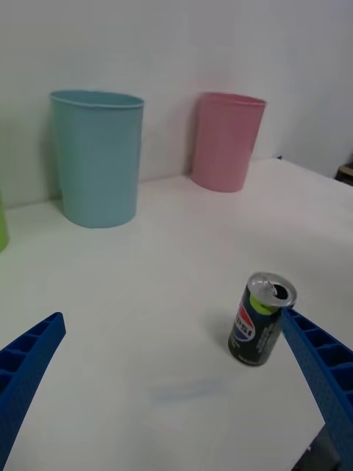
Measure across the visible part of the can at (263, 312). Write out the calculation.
Actual span ≈ 11.3 cm
Edges: (245, 364), (277, 275)
Span in the image = √((277 − 245)² + (364 − 275)²) = 95 px
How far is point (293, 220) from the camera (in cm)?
68.0
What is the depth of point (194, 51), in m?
0.67
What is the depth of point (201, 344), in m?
0.36
